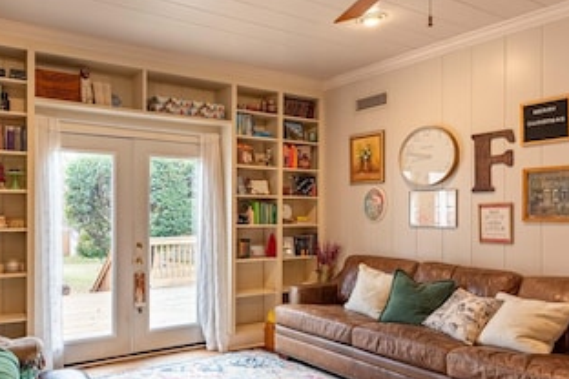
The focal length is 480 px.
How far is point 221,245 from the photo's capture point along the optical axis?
14.5 feet

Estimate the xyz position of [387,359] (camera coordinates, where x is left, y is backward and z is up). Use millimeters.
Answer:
(-653, -3417, -1157)

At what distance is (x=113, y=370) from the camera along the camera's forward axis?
3570mm

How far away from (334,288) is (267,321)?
695mm

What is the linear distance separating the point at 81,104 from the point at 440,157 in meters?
2.94

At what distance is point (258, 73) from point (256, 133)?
1.90 feet

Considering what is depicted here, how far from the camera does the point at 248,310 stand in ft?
16.2

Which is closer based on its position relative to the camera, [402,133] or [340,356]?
[340,356]

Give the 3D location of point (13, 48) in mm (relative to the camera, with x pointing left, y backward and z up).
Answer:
(2001, -3277, 1054)

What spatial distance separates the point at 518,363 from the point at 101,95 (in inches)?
131

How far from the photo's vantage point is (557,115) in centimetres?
377

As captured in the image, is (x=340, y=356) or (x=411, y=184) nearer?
(x=340, y=356)

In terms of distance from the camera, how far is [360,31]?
3925 mm

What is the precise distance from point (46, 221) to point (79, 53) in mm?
1348

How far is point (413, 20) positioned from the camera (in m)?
3.77

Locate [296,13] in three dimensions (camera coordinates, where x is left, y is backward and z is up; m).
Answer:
(-0.04, -3.45, 1.19)

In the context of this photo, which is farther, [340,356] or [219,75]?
[219,75]

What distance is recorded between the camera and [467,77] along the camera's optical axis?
4.23 metres

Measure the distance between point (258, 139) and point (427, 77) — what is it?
1.54 metres

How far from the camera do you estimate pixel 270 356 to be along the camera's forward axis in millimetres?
4297

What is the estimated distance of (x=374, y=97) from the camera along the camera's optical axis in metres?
4.86
